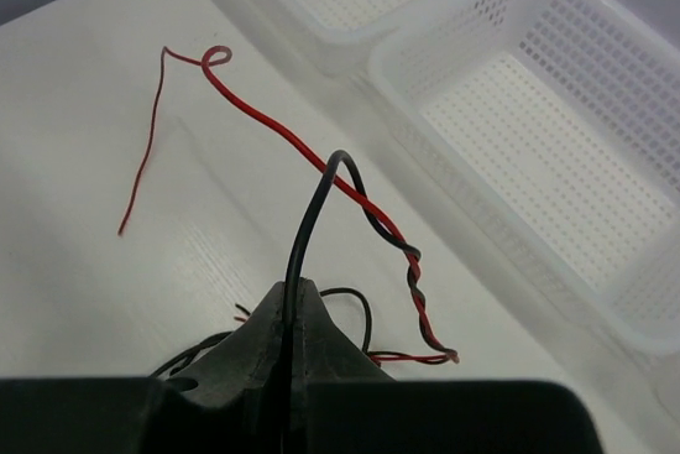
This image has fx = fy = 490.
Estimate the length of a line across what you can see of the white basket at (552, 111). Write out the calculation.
True span ~ 24.8 cm
Opposite edges: (491, 236), (679, 53)
Apparent span = sqrt((679 - 491)**2 + (236 - 53)**2) = 262 px
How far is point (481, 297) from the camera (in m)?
0.467
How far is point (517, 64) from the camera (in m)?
0.567
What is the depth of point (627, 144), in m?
0.523
